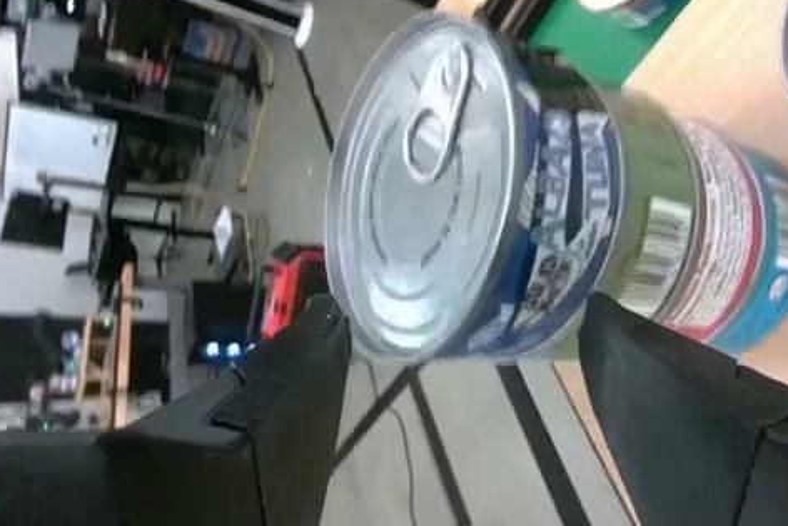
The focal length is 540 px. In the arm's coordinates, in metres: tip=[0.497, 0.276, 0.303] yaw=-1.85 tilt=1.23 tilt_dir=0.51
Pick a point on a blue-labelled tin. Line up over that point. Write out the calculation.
Blue-labelled tin: at (456, 199)
Where the gripper would land: (485, 327)
Offset right in the image ≈ 0.001 m
Offset up in the image ≈ 0.027 m
Image right, in the arm's axes = (cos(yaw), sin(yaw)) = (cos(-1.85), sin(-1.85)) = (-0.276, -0.961)
Image up, in the arm's axes = (-sin(yaw), cos(yaw)) = (0.961, -0.276)
Move = offset right × image right + offset up × image up = 0.001 × (-0.276, -0.961) + 0.027 × (0.961, -0.276) = (0.026, -0.008) m
Goal = tip + move = (0.497, 0.276) + (0.026, -0.008) = (0.523, 0.268) m
Distance to move = √(0.026² + (-0.008)²) = 0.027 m
Lined up before the move (within 0.02 m)? 0.027 ≥ 0.02, so no
